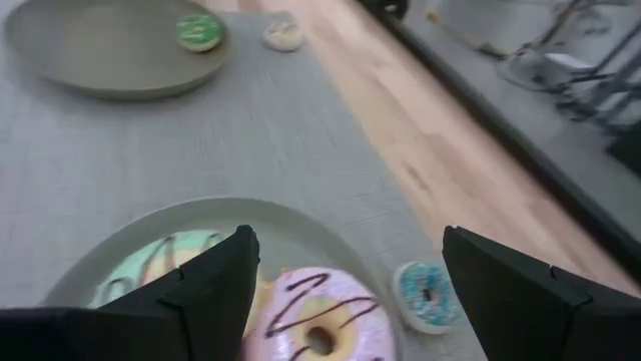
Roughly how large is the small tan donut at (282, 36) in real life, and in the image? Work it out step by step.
True size ≈ 4.8 cm
Opposite edges: (264, 39), (301, 34)
Size in pixels = √((301 − 264)² + (39 − 34)²) = 37 px
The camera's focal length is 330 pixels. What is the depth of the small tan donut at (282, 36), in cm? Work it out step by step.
Depth = focal length × true size ÷ size in pixels = 330 × 4.8 ÷ 37 = 42.8 cm
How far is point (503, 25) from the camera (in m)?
3.490
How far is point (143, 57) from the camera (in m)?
0.331
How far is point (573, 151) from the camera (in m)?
2.188
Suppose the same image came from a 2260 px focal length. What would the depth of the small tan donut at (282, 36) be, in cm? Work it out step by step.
Depth = focal length × true size ÷ size in pixels = 2260 × 4.8 ÷ 37 = 293.2 cm
